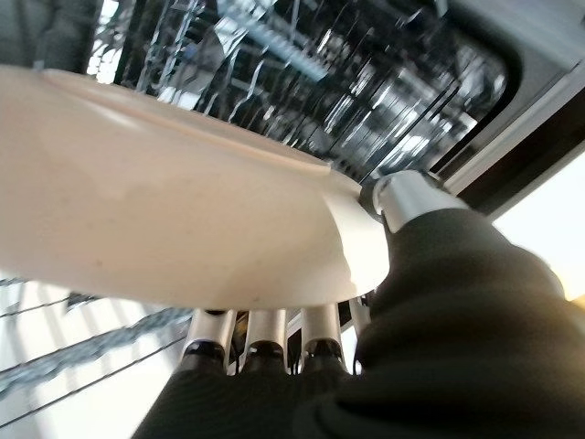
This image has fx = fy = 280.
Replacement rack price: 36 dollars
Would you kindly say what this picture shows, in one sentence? It shows a close-up of a robotic gripper holding a pale, curved dish-like object in front of wire racks filled with shiny items.
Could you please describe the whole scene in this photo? A robotic hand with dark, ribbed parts and silvery finger segments is holding a smooth, pale, rounded object that looks like a dish. Behind it is what looks like an open dishwasher, with wire racks and shiny, clear items inside. Bright light washes out parts of the view at the lower left and the right.
How far is pixel (146, 194) from where the picture was taken, in m? 0.078 metres
Roughly how far is the point located at (165, 202) from pixel (558, 162) in the actual scene, in m? 0.228 metres
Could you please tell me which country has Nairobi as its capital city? Kenya
What's the z-distance of the point located at (165, 202) from the camera, in m? 0.080 metres
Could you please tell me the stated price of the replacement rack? The replacement rack is priced at 36 dollars.
